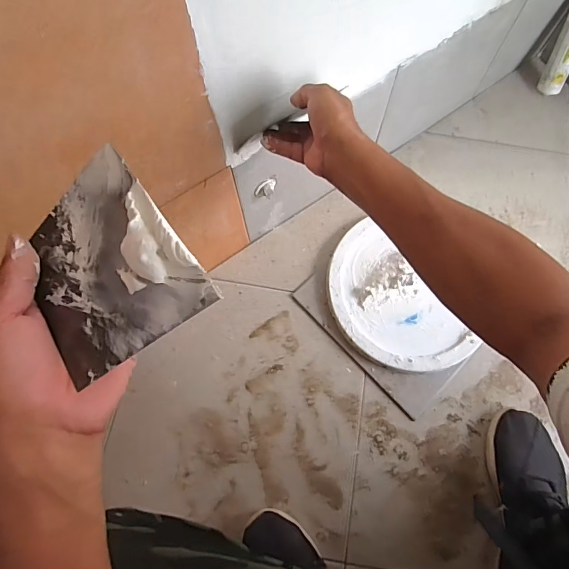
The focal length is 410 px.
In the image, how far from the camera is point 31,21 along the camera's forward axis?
259mm

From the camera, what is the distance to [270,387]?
71.2cm

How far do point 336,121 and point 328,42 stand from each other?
0.140m

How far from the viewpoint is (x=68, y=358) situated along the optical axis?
0.808 feet

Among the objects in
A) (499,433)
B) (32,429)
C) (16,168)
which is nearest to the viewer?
(32,429)

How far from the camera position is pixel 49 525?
0.243m

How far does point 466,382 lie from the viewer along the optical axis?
71.7 cm

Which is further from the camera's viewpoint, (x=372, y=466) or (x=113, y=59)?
(x=372, y=466)

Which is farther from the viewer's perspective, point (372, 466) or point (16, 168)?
point (372, 466)

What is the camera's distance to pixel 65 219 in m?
0.277

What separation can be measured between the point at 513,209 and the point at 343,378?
19.77 inches

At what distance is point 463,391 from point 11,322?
2.266 ft

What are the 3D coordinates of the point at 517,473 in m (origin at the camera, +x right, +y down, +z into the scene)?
(0.349, 0.281, 0.607)

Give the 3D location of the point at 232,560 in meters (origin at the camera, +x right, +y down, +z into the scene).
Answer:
(-0.043, 0.234, 0.369)

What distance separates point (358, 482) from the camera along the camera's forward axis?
673 millimetres

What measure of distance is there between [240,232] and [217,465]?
0.386m

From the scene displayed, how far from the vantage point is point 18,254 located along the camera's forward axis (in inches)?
10.00

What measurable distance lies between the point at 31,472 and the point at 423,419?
1.996ft

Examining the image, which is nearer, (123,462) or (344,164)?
(344,164)

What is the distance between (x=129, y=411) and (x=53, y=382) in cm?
50.3

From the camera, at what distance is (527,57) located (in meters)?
0.900

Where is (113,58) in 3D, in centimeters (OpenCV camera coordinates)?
(-13.1, -17.5, 31.3)

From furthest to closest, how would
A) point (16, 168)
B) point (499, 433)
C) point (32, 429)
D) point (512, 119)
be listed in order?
point (512, 119), point (499, 433), point (16, 168), point (32, 429)
